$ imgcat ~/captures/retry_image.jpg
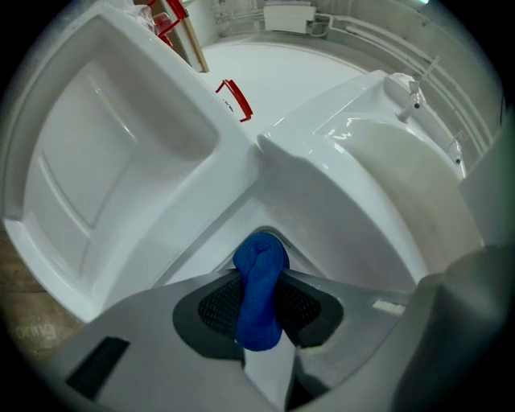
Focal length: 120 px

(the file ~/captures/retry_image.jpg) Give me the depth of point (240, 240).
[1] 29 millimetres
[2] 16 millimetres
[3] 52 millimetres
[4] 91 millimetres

4

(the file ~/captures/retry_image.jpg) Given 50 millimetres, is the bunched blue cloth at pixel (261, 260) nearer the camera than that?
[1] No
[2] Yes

1

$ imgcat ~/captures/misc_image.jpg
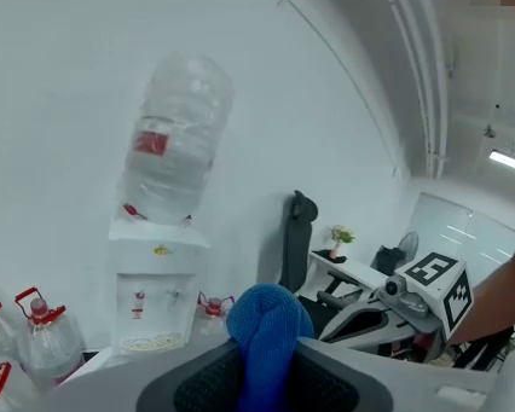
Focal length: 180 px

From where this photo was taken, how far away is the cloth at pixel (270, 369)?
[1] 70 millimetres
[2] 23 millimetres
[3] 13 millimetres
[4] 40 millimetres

1

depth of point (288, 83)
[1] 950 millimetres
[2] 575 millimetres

1

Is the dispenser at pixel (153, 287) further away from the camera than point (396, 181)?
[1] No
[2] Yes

1

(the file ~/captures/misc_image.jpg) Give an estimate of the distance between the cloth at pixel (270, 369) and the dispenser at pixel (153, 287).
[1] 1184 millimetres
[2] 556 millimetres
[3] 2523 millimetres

2

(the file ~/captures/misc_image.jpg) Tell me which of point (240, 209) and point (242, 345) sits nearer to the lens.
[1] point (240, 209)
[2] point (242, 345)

2

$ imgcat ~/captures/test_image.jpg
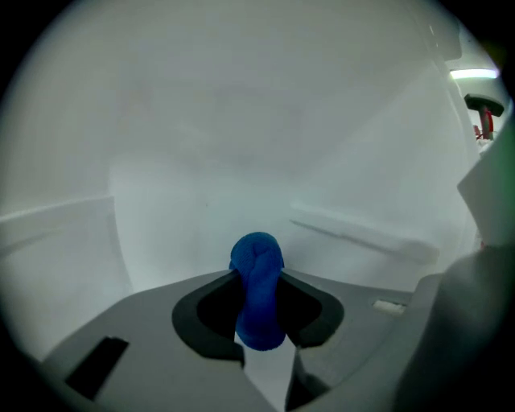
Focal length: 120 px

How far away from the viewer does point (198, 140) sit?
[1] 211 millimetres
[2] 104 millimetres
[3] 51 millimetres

2

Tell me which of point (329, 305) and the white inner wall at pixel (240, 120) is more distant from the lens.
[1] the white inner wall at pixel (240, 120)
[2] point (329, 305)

1

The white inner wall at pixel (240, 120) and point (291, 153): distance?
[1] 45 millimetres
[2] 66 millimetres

2

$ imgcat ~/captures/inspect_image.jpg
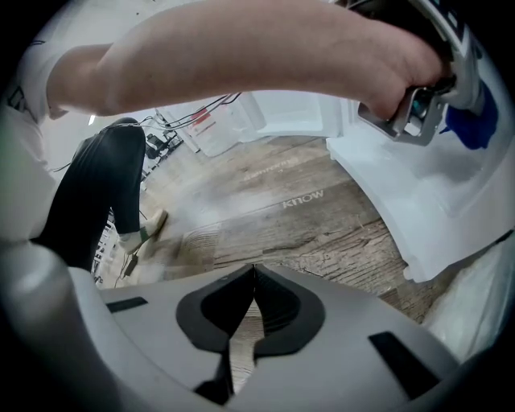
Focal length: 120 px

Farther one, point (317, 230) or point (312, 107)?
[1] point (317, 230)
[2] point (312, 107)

2

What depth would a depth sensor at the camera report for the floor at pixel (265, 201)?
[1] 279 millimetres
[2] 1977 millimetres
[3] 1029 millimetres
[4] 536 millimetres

1

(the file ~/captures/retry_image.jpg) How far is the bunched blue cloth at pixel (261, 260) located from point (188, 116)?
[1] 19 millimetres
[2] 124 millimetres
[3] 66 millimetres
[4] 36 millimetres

2

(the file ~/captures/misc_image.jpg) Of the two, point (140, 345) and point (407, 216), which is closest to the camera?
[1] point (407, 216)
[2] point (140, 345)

2

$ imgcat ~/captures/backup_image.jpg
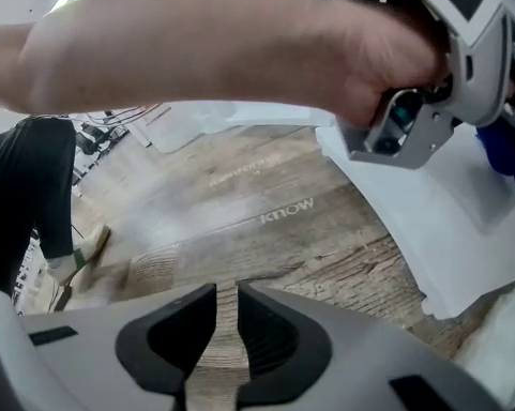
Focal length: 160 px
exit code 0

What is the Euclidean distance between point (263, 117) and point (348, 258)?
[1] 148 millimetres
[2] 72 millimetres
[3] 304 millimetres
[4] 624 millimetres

3

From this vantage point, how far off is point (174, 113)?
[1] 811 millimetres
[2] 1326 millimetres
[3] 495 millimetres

3

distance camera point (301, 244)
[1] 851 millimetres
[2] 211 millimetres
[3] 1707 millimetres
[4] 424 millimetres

2

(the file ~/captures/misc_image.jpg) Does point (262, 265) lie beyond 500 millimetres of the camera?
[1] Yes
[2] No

1

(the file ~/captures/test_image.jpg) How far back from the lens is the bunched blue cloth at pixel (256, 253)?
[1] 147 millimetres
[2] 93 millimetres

2

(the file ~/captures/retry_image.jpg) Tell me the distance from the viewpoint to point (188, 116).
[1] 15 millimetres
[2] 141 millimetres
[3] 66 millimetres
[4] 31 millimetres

3

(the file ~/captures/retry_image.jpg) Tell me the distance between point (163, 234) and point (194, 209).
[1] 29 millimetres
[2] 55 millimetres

1

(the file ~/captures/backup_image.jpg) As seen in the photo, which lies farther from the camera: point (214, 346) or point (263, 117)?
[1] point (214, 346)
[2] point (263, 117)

2

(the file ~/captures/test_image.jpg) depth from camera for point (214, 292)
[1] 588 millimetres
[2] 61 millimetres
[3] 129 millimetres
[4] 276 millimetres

2

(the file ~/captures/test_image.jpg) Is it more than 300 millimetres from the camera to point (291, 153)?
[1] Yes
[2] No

2

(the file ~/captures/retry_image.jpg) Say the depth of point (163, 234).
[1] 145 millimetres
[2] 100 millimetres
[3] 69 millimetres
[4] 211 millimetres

3

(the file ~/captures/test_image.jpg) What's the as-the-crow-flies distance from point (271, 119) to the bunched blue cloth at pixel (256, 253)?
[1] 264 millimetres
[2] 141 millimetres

2

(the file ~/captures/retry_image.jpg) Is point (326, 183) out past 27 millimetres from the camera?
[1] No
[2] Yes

2

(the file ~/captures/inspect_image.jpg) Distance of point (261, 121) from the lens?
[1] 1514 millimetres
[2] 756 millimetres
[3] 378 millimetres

3

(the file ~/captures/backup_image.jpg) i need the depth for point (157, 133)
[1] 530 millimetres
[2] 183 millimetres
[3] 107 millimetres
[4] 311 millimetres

1

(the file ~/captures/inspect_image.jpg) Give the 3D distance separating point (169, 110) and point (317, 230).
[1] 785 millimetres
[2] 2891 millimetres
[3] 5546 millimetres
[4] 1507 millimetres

1

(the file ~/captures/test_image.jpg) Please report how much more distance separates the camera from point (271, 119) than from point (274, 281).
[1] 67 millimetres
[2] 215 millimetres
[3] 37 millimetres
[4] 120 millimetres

3

